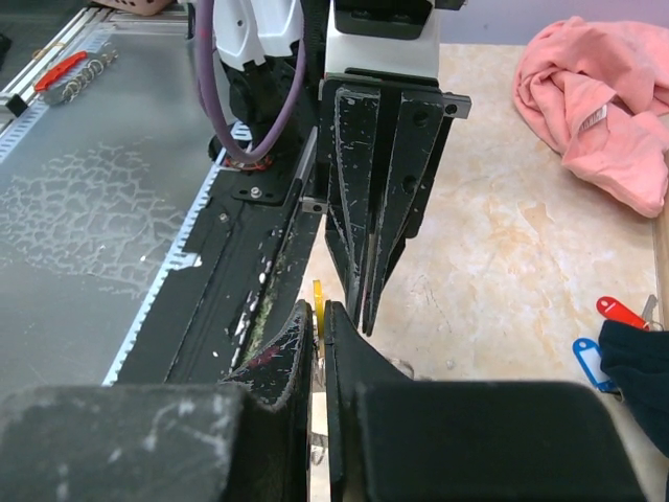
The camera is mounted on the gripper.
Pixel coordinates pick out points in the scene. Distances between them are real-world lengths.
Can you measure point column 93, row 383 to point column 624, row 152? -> 60.9 cm
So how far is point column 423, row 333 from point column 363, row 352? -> 32.3 cm
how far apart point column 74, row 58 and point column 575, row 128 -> 81.3 cm
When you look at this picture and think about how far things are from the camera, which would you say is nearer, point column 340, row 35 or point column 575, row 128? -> Point column 340, row 35
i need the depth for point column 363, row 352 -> 9.5 cm
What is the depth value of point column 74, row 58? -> 72.6 cm
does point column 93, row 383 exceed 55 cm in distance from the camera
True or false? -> False
